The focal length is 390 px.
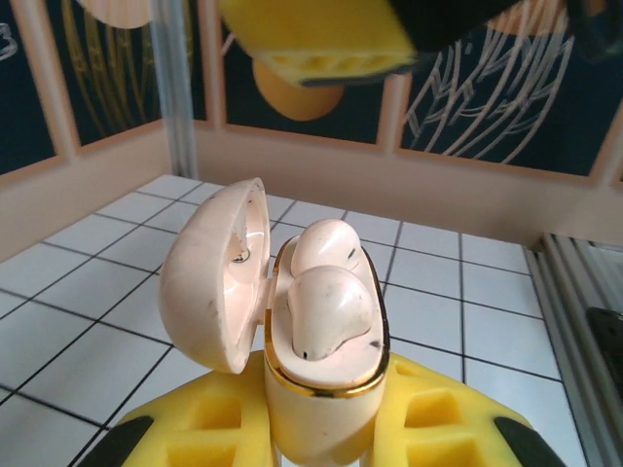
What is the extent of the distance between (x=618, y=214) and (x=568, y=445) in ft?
1.524

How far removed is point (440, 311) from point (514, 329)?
0.288 feet

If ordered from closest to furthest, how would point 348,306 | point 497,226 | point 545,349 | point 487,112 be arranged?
1. point 348,306
2. point 545,349
3. point 487,112
4. point 497,226

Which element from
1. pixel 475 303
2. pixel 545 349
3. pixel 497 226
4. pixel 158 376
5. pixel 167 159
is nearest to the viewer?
pixel 158 376

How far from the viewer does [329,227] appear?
0.083 meters

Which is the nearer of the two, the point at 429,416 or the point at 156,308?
the point at 429,416

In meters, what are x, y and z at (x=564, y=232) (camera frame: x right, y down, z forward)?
(0.448, -0.006, 0.671)

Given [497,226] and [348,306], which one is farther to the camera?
[497,226]

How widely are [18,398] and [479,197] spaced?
701mm

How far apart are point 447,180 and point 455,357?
1.217 ft

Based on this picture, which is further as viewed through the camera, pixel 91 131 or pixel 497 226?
pixel 497 226

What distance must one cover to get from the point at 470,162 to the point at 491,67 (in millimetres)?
154

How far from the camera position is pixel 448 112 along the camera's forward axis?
0.645 metres

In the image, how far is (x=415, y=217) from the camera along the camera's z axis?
2.435 feet

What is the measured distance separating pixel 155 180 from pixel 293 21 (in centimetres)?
75.0

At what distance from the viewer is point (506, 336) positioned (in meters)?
0.452

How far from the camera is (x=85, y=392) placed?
1.169ft

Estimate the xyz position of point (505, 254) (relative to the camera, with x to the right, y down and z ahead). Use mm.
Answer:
(313, 30, 611)

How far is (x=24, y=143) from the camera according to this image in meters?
0.518

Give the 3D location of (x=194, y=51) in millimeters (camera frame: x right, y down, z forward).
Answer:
(-221, -354, 732)

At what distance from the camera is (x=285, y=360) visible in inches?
2.37

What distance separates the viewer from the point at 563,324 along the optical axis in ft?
1.582

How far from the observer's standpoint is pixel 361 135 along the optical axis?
0.708 m
